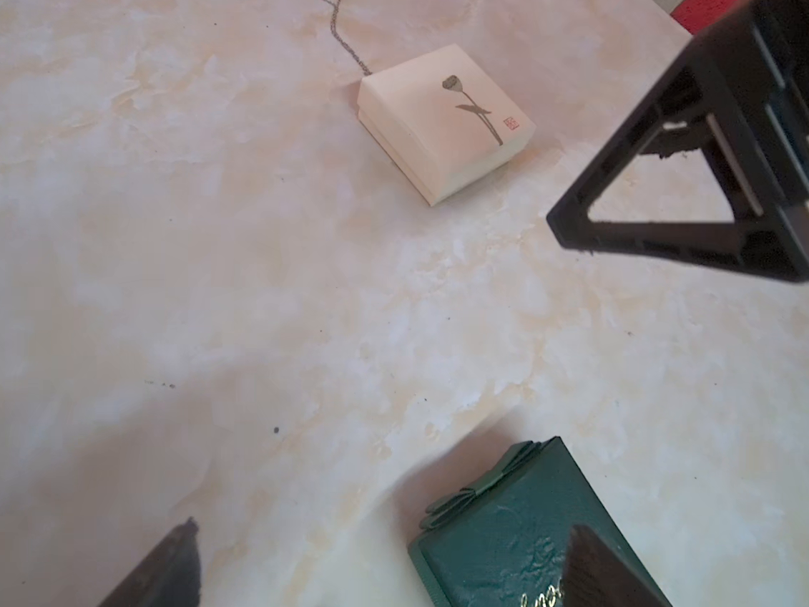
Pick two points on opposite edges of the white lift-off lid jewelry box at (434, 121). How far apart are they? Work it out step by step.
Physical span ≈ 9.2 cm
Endpoints: (390, 158), (489, 76)
Apparent span = √((489 - 390)² + (158 - 76)²) = 129 px
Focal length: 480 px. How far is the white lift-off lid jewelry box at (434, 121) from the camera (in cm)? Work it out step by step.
Depth = focal length × physical span / apparent span = 480 × 9.2 / 129 = 34.2 cm
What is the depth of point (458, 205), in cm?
32.9
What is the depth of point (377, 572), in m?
0.217
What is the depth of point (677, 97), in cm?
14.2
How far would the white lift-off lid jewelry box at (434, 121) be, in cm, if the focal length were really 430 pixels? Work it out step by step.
Depth = focal length × physical span / apparent span = 430 × 9.2 / 129 = 30.7 cm
